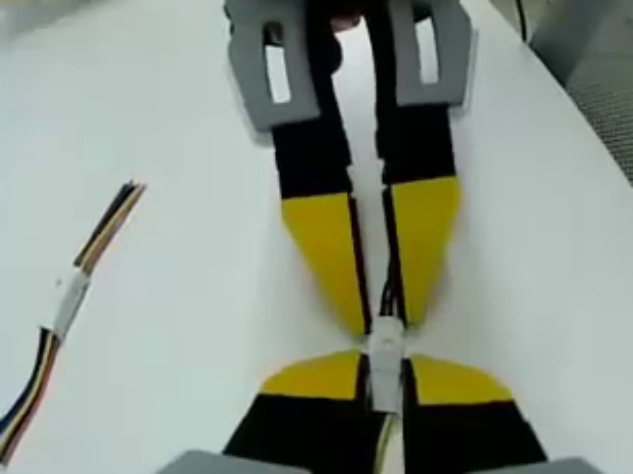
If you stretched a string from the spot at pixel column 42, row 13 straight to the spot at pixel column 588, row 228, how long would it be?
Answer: That's roughly 0.793 meters.
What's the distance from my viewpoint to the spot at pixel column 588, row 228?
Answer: That's 0.167 meters.
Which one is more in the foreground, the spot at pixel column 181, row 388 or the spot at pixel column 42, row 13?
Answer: Pretty sure it's the spot at pixel column 181, row 388.
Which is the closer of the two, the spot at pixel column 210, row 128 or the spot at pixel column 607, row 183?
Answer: It looks like the spot at pixel column 607, row 183 is nearer.
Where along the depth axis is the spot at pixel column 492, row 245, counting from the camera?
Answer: About 0.171 meters.
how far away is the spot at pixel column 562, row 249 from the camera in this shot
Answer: About 0.163 meters.
